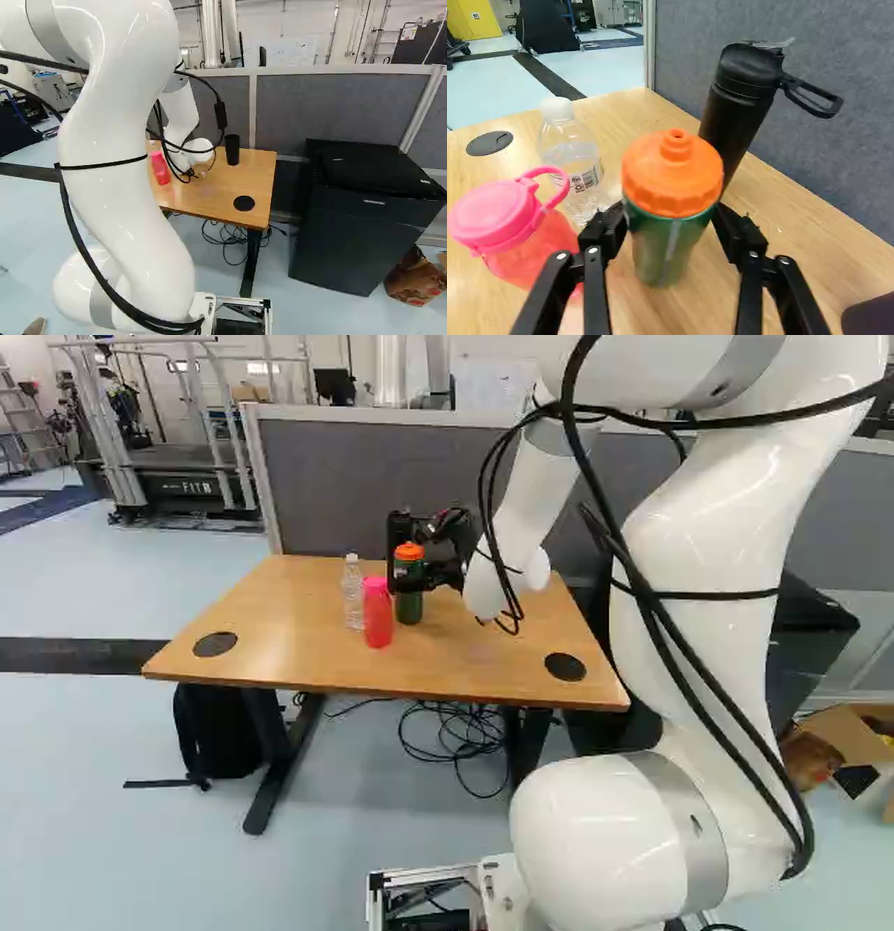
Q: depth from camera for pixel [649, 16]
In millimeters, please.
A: 541 millimeters
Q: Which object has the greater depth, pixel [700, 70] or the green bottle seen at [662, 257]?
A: pixel [700, 70]
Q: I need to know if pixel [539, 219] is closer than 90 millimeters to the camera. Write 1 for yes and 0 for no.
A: 0
